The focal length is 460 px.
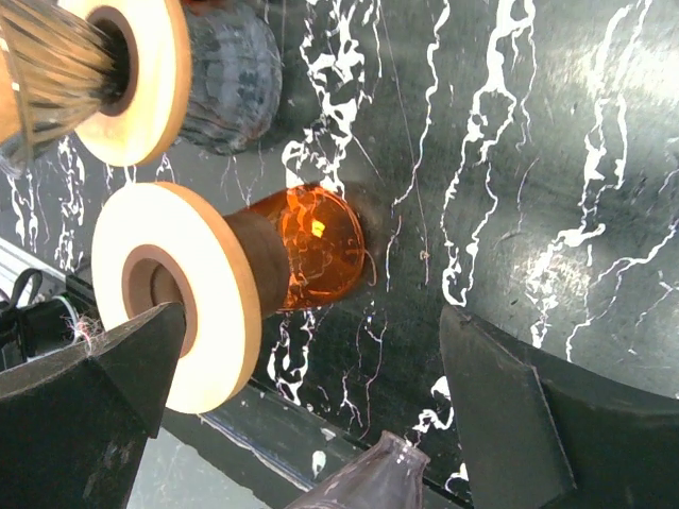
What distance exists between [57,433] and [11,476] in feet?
0.04

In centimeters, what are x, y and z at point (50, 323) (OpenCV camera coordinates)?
(-33.6, 8.0, 52.6)

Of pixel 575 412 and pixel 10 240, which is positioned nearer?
pixel 575 412

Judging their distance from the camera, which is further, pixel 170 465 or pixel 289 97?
pixel 170 465

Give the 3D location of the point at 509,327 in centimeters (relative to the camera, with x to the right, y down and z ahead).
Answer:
(10.3, 4.5, 28.0)

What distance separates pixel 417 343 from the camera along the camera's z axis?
317 millimetres

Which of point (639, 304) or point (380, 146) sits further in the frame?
point (380, 146)

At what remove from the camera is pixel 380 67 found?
11.49 inches

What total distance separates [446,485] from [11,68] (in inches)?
13.91

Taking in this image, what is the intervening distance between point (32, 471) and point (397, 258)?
0.26 m

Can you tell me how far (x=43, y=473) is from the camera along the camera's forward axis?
7.6cm

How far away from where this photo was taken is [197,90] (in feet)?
0.93

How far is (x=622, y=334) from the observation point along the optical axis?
24.8 centimetres

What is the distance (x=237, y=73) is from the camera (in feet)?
0.98

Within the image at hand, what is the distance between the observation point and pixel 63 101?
230 millimetres

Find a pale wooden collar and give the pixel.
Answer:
(189, 297)

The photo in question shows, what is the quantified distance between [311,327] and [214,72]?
0.648ft

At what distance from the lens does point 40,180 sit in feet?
1.83
